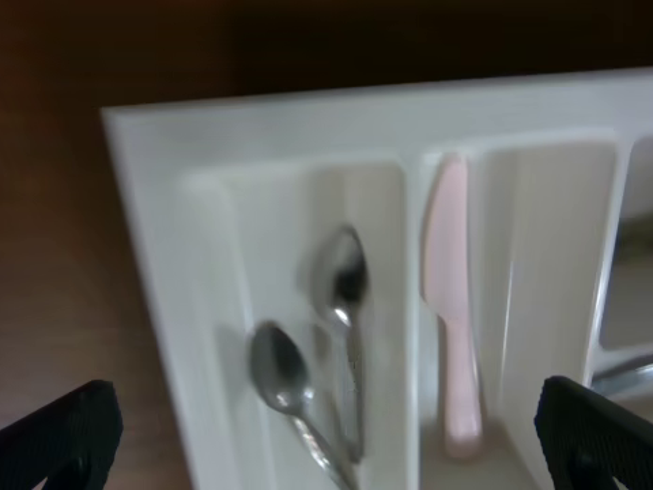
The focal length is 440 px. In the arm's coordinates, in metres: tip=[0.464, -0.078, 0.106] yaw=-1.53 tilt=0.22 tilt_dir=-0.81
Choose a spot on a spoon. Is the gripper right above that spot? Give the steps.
Spoon: at (278, 366)
Where the gripper would land: (289, 243)
Offset right in the image ≈ -0.007 m
Offset up in the image ≈ -0.061 m
Image right, in the arm's axes = (cos(yaw), sin(yaw)) = (cos(-1.53), sin(-1.53)) = (0.041, -0.999)
Image up, in the arm's axes = (-sin(yaw), cos(yaw)) = (0.999, 0.041)
Move = offset right * image right + offset up * image up = -0.007 * (0.041, -0.999) + (-0.061) * (0.999, 0.041) = (-0.061, 0.004) m
Goal = tip + move = (0.464, -0.078) + (-0.061, 0.004) = (0.403, -0.074) m
Distance to move = sqrt((-0.061)^2 + 0.004^2) = 0.061 m
Lined up (within 0.02 m)? 0.061 >= 0.02, so no
